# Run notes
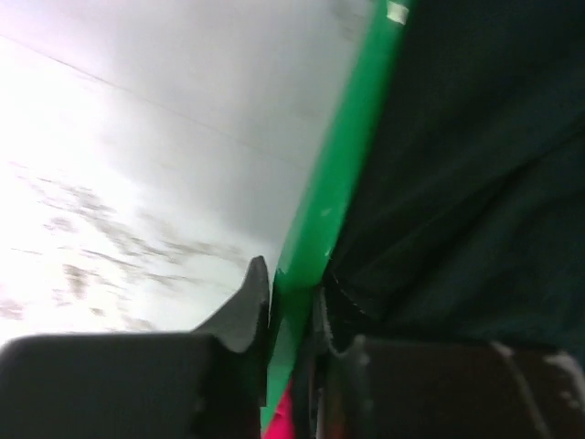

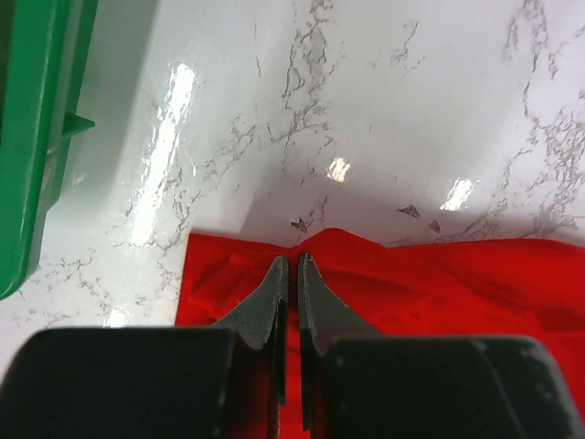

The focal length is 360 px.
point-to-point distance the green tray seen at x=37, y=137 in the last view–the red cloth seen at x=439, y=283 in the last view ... 20 cm.
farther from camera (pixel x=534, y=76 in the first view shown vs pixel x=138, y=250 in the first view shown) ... Pixel x=138, y=250 in the first view shown.
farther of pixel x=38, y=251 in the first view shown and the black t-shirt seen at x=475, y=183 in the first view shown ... Pixel x=38, y=251 in the first view shown.
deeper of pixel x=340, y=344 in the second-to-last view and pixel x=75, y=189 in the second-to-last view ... Pixel x=75, y=189 in the second-to-last view.
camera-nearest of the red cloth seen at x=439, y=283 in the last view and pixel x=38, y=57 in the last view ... Pixel x=38, y=57 in the last view.
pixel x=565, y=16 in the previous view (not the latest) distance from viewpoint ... 13 cm.
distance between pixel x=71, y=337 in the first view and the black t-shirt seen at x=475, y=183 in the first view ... 16 cm.
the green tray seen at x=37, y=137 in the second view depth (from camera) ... 10 cm.
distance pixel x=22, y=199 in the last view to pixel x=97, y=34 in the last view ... 8 cm.
